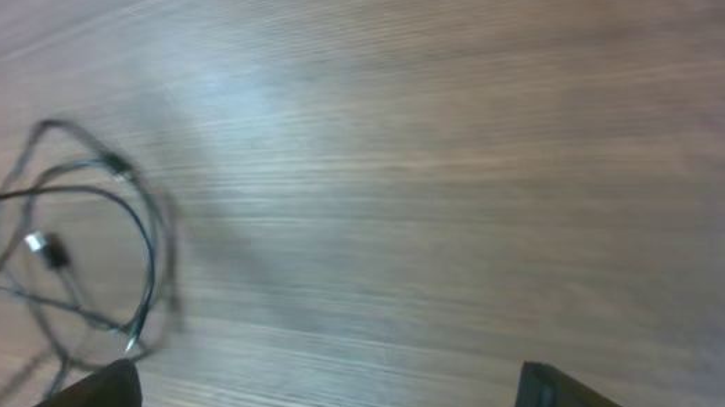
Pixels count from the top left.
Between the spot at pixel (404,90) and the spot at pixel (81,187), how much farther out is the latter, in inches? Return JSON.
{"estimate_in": 3.6}
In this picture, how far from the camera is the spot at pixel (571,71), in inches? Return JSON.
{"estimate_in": 7.1}
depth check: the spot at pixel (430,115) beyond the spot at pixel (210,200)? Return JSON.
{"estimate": false}
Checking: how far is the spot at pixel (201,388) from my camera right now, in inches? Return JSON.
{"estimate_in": 11.2}
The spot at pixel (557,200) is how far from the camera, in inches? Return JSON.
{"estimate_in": 7.5}
